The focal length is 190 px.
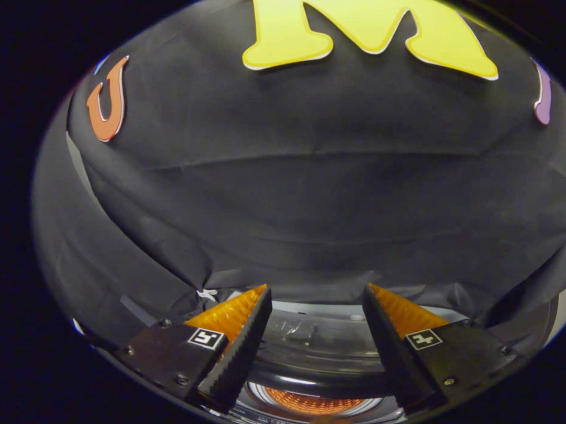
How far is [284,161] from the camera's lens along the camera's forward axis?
0.335 m

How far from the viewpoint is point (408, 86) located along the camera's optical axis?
16.9 cm

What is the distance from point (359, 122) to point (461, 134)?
0.586ft

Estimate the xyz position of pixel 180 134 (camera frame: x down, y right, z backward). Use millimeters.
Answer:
(-184, -230, -341)

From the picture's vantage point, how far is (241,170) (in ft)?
1.240

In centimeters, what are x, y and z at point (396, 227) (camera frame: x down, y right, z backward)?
(3.9, 24.6, -37.4)

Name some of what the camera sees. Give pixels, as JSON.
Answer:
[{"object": "washing machine", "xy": [316, 349]}]

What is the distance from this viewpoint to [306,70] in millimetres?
199

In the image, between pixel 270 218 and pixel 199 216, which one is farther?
pixel 199 216

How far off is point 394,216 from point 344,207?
0.364ft

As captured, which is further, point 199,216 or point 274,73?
point 199,216

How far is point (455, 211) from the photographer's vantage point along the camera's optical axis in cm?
29.4

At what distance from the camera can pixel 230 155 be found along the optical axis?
355 mm

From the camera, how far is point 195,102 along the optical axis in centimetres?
27.7

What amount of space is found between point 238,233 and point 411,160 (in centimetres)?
47.0

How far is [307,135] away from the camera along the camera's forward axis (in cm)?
28.5

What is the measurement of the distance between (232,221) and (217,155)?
0.705 feet

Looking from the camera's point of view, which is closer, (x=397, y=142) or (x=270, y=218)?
(x=397, y=142)
